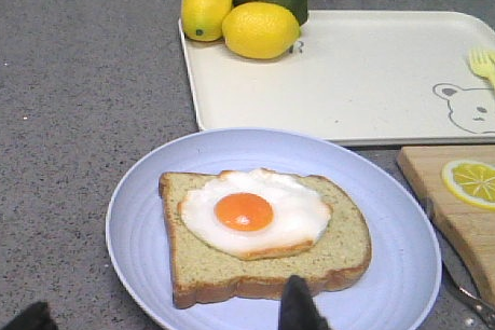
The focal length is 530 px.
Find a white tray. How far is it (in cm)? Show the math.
Location: (369, 78)
Edges: (189, 78), (479, 78)
Span in pixels = 479 - 189 = 290 px
Actual span ≈ 31.6 cm
Distance from the camera = focal length · actual span / span in pixels = 530 · 31.6 / 290 = 57.8 cm
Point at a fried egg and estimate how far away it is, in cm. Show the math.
Location: (255, 215)
Edges: (181, 218), (330, 209)
Span in pixels = √((330 - 181)² + (218 - 209)²) = 149 px
Actual span ≈ 10.6 cm
Distance from the camera = focal length · actual span / span in pixels = 530 · 10.6 / 149 = 37.7 cm
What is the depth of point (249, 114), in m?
0.514
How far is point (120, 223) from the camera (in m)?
0.371
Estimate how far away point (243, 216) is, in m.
0.362
